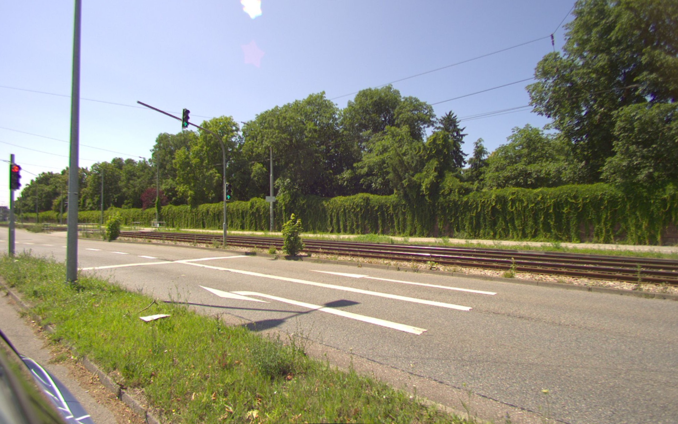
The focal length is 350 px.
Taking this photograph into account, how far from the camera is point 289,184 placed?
35106 millimetres

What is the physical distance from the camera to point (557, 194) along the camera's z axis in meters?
18.7

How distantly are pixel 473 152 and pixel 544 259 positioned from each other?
108 feet

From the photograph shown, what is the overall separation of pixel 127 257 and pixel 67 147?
28.5ft

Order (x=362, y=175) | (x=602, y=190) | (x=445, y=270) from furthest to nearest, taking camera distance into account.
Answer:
1. (x=362, y=175)
2. (x=602, y=190)
3. (x=445, y=270)

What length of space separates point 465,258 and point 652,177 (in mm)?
11540

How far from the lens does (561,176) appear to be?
848 inches

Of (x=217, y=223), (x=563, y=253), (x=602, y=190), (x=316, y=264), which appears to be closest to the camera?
(x=316, y=264)

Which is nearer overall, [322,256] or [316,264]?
[316,264]

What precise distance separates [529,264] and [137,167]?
83.8m

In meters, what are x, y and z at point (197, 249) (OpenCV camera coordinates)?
(-6.90, 1.93, 17.89)

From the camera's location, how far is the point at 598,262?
446 inches

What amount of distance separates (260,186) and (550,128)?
3289 centimetres

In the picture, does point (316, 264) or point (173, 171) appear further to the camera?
point (173, 171)

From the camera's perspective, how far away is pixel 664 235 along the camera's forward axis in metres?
16.2

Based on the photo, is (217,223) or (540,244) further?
(217,223)

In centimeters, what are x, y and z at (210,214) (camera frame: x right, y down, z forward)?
(-1443, 46, 4133)

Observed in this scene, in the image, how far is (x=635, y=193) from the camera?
16.6 metres

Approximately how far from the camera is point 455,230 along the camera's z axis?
22.3m

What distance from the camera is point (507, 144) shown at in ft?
94.9

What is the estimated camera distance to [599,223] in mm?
17637

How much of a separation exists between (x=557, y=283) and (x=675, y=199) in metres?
13.1

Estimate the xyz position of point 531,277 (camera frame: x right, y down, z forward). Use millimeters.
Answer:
(5036, 1644, 8954)
